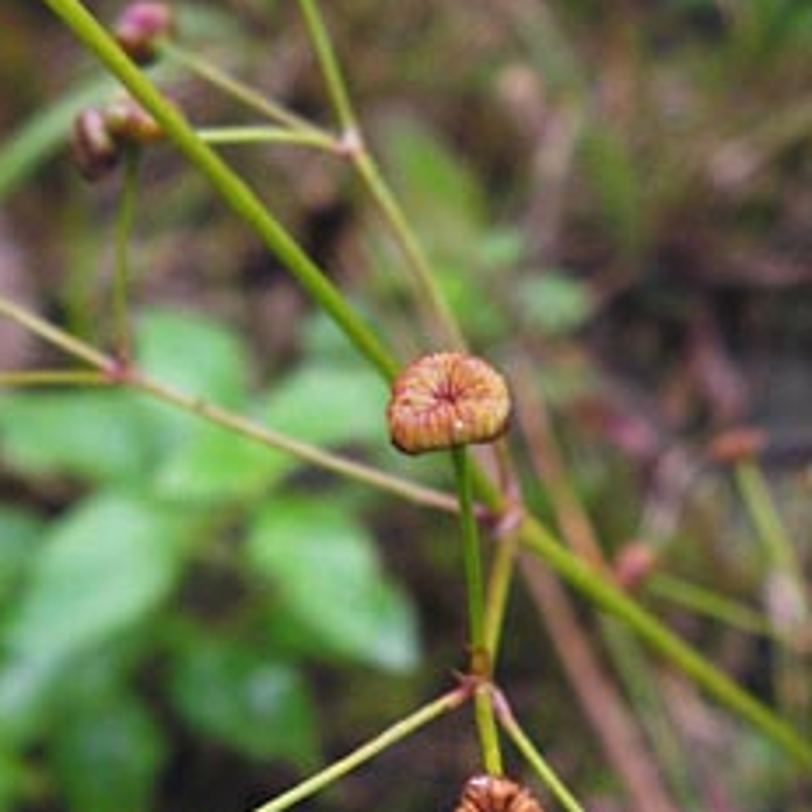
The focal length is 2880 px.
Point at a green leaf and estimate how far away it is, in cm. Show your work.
Location: (92, 579)
Opposite edges: (1, 656), (176, 516)
Size in pixels = sqrt((176 - 1)^2 + (656 - 516)^2) = 224 px
Real size: about 1.7 cm
Distance = focal length * real size / size in pixels = 2880 * 1.7 / 224 = 21.9 cm
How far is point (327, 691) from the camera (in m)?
0.248
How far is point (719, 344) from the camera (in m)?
0.285
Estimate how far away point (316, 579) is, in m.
0.219
